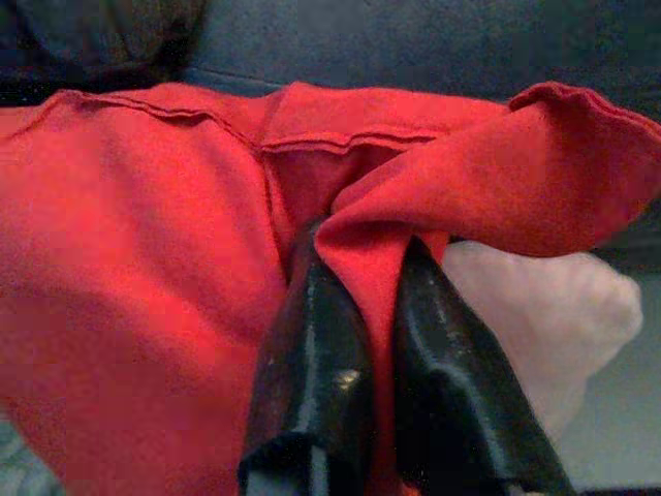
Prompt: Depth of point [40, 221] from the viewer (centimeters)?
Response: 9.9

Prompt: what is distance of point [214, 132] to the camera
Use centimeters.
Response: 10.9

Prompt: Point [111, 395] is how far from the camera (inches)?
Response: 3.6

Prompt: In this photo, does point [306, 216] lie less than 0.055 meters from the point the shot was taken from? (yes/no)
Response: no

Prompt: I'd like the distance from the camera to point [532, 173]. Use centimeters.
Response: 6.7

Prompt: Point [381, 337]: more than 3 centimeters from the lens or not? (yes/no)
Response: yes

